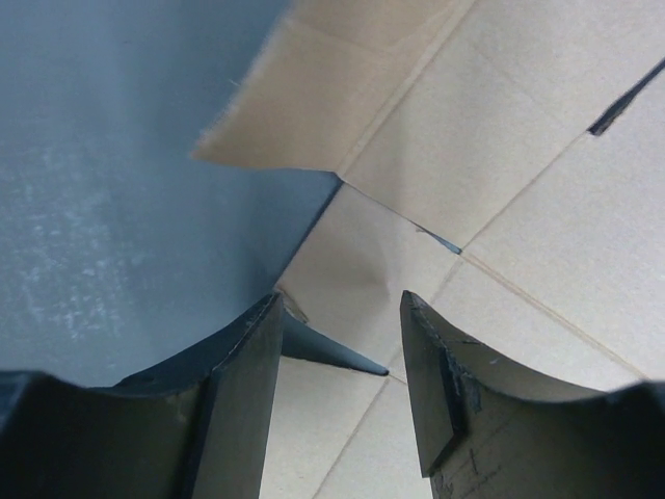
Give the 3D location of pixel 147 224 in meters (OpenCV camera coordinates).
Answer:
(-0.063, -0.009, 0.133)

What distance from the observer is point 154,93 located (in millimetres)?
125

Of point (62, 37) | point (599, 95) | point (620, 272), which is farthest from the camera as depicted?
point (620, 272)

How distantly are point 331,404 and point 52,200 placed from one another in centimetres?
12.3

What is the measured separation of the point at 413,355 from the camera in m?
0.121

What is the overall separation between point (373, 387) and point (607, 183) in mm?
128

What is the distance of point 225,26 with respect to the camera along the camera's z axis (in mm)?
126

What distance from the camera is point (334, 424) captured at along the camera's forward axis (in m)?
0.167

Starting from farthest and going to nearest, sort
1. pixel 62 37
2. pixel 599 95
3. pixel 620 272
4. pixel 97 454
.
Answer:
pixel 620 272
pixel 599 95
pixel 62 37
pixel 97 454

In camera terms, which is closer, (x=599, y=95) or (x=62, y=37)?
(x=62, y=37)

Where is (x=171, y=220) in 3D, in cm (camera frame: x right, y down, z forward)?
(-5.5, -1.0, 13.5)

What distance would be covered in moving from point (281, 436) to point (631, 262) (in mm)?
169

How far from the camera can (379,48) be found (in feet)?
0.445

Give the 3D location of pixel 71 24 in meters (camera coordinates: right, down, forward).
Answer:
(-0.077, -0.065, 0.116)

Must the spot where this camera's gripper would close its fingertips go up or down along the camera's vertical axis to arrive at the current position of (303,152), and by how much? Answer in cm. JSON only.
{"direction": "up", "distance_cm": 5.3}

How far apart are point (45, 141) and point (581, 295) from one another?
8.29 inches

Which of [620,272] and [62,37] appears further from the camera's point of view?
[620,272]

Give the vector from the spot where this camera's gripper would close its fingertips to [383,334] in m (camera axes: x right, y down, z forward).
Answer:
(0.018, 0.014, 0.014)

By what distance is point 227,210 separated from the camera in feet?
0.453

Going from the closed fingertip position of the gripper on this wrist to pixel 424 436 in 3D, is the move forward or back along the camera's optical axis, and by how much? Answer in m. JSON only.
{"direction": "back", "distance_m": 0.045}

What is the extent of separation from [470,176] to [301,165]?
6.4 cm

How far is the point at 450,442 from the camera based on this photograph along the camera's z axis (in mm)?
79

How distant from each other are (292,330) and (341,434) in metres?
0.053

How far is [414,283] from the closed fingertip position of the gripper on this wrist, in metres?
0.032

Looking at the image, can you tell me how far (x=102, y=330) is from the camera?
13.7 cm

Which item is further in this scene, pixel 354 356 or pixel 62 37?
pixel 354 356

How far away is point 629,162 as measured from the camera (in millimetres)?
166
